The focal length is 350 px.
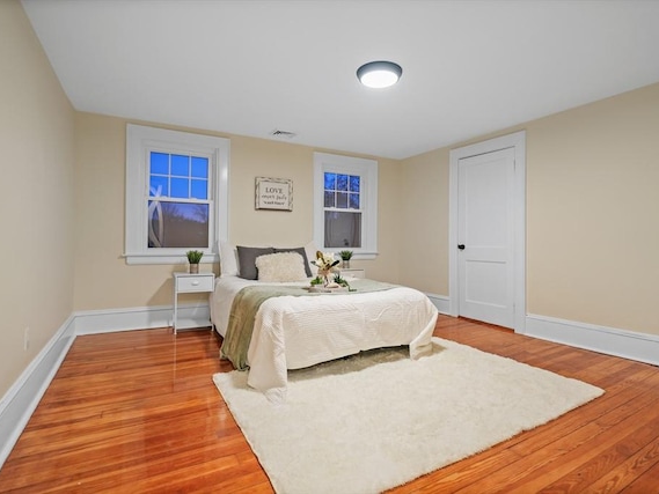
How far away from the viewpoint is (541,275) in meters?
3.67

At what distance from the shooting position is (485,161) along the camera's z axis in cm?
428

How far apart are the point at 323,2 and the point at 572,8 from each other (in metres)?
1.42

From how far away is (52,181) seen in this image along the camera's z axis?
2715mm

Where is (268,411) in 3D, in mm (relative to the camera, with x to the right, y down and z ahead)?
(-347, 935, 2000)

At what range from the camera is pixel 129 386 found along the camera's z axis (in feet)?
7.81

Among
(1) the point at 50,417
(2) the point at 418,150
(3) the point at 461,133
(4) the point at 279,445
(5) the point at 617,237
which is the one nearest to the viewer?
(4) the point at 279,445

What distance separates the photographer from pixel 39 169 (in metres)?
2.36

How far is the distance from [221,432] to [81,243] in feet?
9.57

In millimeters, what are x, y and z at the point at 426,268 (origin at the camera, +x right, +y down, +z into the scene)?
(1436, 324, 5130)

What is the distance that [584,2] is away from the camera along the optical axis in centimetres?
193

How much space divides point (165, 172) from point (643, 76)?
4.68 m

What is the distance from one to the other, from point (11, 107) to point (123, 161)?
2.14 meters

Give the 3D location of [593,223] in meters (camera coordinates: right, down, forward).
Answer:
(2.48, -0.22, 3.24)

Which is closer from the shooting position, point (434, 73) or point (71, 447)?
point (71, 447)

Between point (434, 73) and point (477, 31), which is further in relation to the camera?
point (434, 73)

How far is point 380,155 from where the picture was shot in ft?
17.7

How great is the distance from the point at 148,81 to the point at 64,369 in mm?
2381

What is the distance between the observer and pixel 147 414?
2.00 m

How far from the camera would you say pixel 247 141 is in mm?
4458

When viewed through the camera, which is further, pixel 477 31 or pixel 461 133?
pixel 461 133

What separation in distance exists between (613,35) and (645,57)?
0.51 meters

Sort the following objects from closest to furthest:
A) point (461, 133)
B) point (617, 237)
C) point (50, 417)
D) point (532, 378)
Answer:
point (50, 417), point (532, 378), point (617, 237), point (461, 133)
